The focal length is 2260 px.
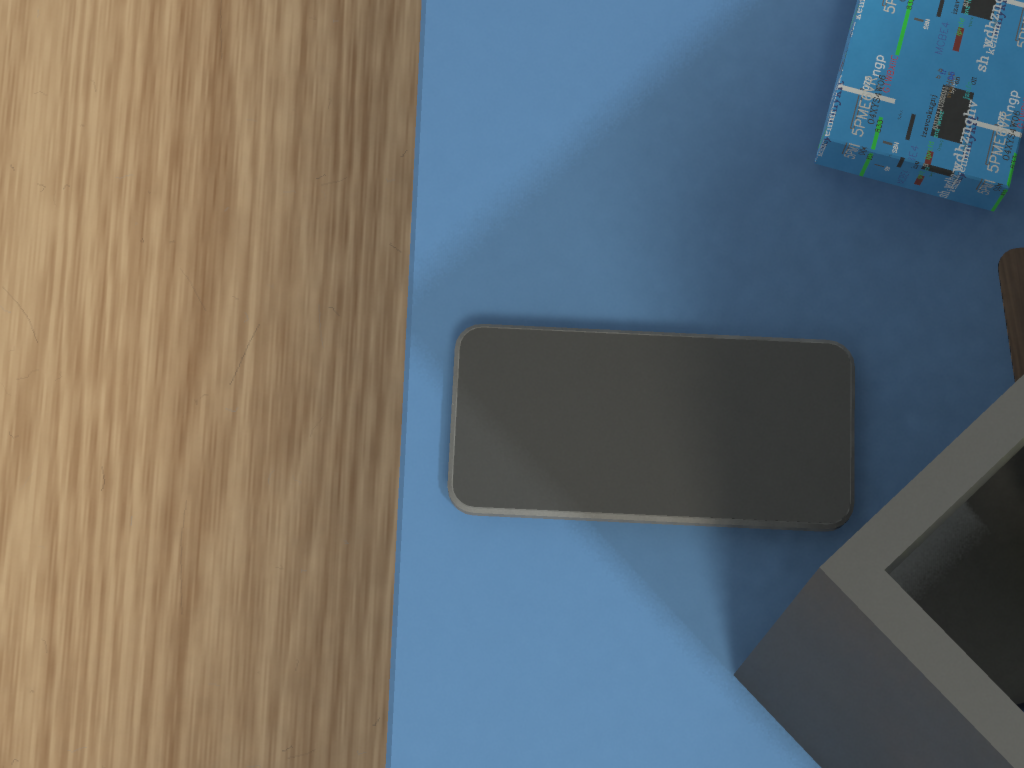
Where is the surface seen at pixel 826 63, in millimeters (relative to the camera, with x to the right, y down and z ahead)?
(127, -129, 910)

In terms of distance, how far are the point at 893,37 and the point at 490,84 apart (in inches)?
6.31

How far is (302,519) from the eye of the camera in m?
1.508

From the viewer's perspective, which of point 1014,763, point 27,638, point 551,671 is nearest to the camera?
point 1014,763

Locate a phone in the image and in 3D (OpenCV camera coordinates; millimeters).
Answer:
(652, 428), at (54, 17, 861)

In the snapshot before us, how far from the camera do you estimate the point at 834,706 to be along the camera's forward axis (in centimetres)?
74.3

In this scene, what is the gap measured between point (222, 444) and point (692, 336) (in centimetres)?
70.4

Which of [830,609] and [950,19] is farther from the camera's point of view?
[950,19]

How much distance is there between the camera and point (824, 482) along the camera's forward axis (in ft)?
2.810

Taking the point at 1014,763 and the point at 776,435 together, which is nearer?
the point at 1014,763

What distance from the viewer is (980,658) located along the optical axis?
844mm

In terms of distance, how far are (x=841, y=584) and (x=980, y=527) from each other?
24.2cm

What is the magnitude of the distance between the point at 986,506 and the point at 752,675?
119mm

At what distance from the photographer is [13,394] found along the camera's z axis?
5.012ft

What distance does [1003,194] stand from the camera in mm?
875

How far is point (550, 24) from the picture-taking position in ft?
2.996

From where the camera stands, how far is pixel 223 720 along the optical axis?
57.97 inches

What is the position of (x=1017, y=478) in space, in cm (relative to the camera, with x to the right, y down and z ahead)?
(19.3, 3.6, 86.2)
